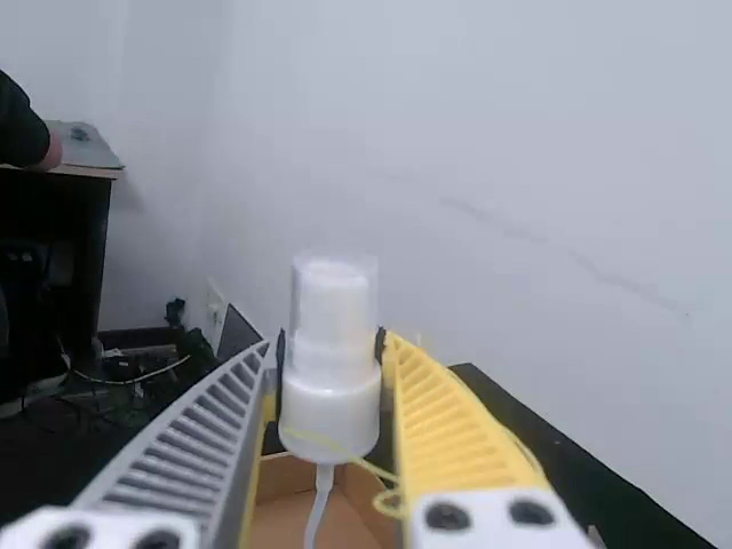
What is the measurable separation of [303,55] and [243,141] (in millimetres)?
232

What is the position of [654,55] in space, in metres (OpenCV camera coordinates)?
(0.284, -0.197, 0.487)

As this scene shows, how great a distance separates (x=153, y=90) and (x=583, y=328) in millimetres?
969

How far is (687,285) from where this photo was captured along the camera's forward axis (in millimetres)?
468

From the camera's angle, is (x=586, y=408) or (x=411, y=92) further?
(x=411, y=92)

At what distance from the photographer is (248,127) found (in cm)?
102.2

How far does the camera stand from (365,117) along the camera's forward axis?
0.78 meters

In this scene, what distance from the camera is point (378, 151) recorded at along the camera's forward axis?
2.503ft

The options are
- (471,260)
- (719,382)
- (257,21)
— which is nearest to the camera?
(719,382)

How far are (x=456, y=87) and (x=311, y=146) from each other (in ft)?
0.99

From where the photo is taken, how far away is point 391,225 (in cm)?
74.5

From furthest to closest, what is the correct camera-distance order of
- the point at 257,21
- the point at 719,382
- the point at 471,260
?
the point at 257,21
the point at 471,260
the point at 719,382

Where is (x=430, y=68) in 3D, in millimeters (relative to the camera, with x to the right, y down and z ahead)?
(106, -262, 686)

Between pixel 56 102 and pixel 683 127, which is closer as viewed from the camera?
pixel 683 127

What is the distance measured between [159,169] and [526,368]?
907 mm

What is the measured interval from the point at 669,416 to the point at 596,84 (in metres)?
0.33

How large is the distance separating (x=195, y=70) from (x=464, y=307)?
0.80 m

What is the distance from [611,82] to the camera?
1.697 ft

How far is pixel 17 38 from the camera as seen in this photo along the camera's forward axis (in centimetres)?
101.3

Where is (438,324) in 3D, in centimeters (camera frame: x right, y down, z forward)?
(11.7, 7.5, 68.4)

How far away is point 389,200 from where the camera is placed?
74.7 centimetres

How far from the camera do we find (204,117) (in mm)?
1139

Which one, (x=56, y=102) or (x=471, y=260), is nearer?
(x=471, y=260)
